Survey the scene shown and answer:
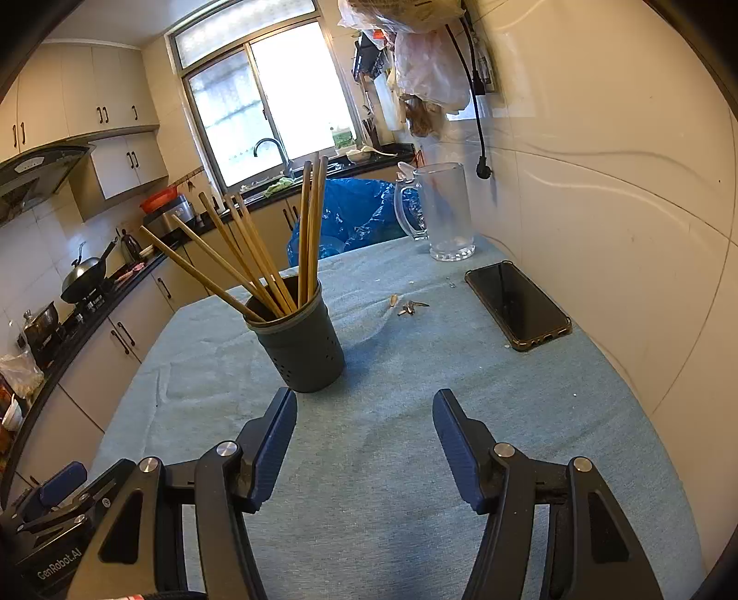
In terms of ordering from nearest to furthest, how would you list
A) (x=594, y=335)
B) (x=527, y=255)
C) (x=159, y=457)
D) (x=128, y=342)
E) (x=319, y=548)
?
(x=319, y=548), (x=159, y=457), (x=594, y=335), (x=527, y=255), (x=128, y=342)

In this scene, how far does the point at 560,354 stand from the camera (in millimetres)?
237

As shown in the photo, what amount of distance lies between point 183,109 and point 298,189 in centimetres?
131.9

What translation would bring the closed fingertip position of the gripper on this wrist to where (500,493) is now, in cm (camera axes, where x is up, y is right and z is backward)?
(-0.9, 3.5, 7.1)

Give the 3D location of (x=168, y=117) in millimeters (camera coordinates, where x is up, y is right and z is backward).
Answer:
(1519, -1475, -1327)

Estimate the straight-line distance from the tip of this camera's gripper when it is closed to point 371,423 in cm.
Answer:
12.9

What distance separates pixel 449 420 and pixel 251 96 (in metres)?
2.329

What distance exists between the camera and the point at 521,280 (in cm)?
33.4

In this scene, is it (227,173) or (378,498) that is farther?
(227,173)

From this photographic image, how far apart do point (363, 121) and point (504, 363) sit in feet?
6.043

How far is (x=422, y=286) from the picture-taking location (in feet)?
1.311

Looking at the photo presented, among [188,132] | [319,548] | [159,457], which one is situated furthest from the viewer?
[188,132]

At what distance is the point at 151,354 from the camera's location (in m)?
0.462

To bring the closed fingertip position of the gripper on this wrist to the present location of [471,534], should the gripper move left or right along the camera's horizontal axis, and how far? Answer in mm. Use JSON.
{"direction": "right", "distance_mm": 73}

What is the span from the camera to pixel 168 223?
1295 mm

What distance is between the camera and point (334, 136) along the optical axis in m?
1.651

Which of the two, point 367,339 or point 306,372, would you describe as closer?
point 306,372

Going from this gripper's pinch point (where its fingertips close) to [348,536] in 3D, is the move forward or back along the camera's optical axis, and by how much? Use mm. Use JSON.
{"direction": "forward", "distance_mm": 34}

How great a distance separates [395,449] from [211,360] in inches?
12.56

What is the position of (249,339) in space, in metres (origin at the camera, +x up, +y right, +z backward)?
(-0.031, -0.175, -0.410)

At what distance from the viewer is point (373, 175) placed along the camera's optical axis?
4.272 ft

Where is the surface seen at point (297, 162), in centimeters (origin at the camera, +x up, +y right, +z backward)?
(112.8, -47.6, -177.7)

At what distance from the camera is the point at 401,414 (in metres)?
0.245

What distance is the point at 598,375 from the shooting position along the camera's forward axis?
200 millimetres

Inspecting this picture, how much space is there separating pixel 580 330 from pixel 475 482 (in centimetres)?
28.4

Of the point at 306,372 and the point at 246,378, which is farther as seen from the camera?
the point at 246,378

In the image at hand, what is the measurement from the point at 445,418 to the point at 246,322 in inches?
8.27
